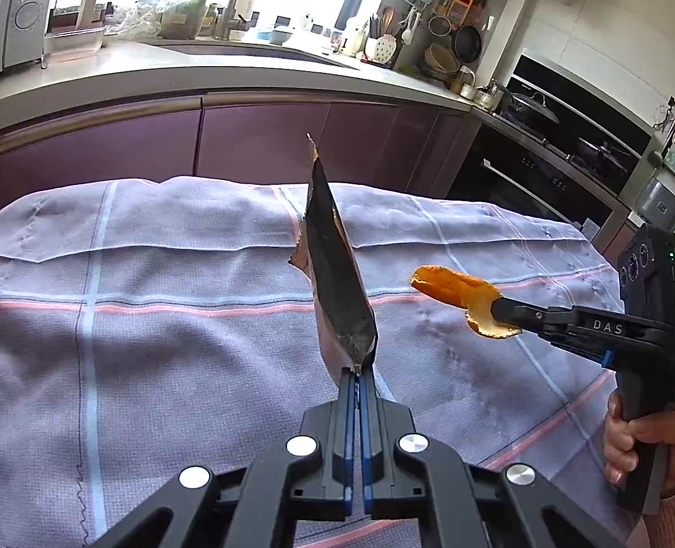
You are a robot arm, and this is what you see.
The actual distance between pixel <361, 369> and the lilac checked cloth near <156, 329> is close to 5 inches.
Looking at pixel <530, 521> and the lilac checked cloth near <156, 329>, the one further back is the lilac checked cloth near <156, 329>.
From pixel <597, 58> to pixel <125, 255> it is 92 inches.
